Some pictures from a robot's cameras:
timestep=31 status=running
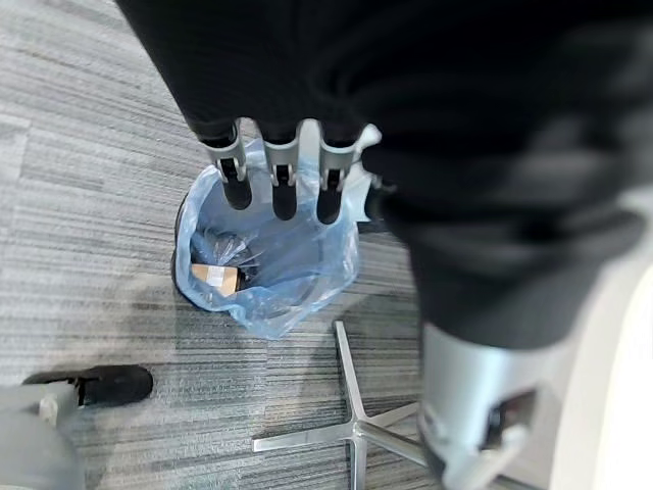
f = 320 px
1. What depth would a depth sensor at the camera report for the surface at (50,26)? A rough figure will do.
56 cm
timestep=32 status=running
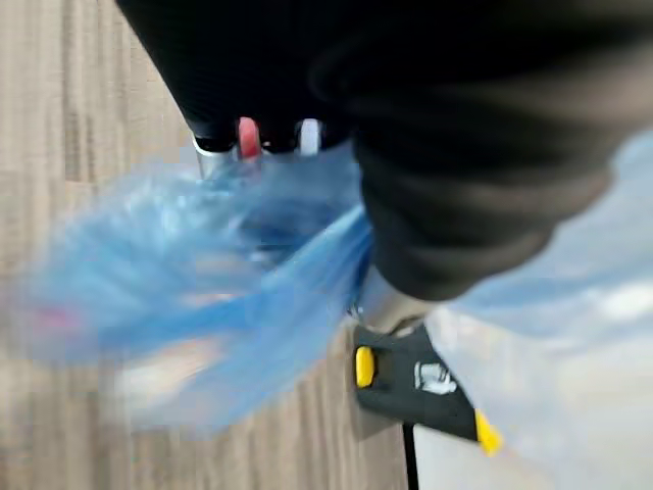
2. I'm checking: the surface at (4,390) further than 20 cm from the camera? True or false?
true
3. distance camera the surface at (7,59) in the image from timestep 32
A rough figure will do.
50 cm
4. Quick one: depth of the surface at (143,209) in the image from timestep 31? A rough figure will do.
59 cm
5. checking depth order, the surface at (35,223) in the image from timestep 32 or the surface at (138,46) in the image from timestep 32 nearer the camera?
the surface at (35,223) in the image from timestep 32
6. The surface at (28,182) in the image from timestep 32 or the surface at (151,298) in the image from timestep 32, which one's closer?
the surface at (151,298) in the image from timestep 32
